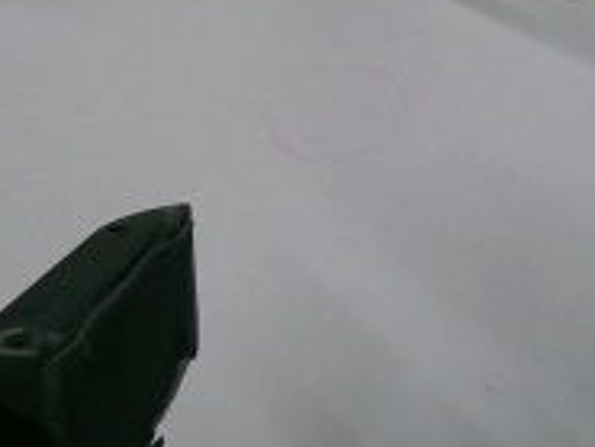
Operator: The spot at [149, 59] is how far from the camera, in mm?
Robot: Its depth is about 238 millimetres.
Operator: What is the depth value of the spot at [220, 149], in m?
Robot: The camera is 0.200 metres from the spot at [220, 149].
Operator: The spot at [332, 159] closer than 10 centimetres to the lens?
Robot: no
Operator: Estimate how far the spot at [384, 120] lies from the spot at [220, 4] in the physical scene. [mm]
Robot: The distance is about 92 millimetres.
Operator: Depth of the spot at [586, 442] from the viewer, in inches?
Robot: Somewhere near 4.9 inches.
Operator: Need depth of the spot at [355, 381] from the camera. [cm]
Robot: 14.4 centimetres, roughly.
